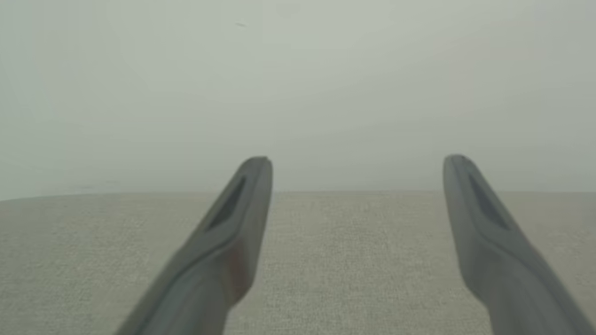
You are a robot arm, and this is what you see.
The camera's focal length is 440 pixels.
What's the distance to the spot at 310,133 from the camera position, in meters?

0.684m

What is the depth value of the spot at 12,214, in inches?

19.7in

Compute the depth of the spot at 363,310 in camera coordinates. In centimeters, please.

32.8cm

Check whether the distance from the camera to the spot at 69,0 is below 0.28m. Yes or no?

no

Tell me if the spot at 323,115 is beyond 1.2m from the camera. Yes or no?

no

